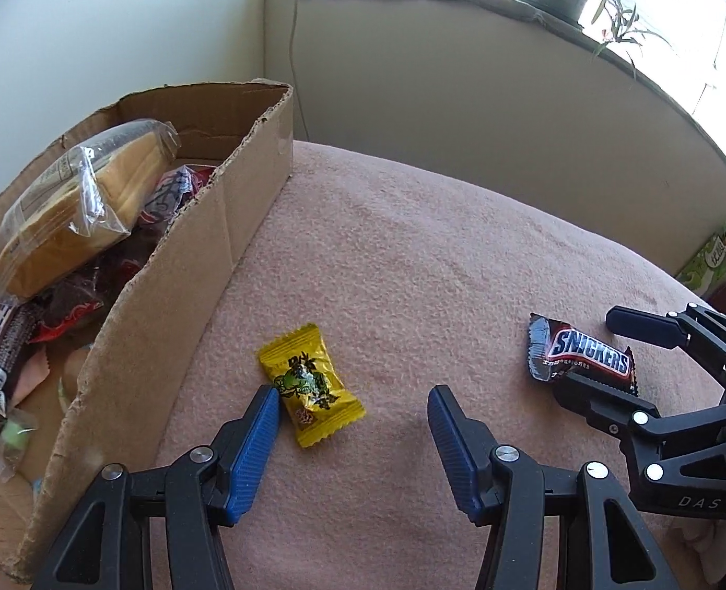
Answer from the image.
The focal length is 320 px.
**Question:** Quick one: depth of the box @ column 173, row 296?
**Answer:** 92 millimeters

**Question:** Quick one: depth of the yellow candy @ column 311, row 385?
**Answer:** 117 millimeters

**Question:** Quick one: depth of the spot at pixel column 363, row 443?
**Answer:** 115 millimeters

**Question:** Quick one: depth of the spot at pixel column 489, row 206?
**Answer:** 214 millimeters

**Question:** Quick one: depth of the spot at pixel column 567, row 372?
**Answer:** 127 millimeters

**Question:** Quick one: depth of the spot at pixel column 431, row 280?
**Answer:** 166 millimeters

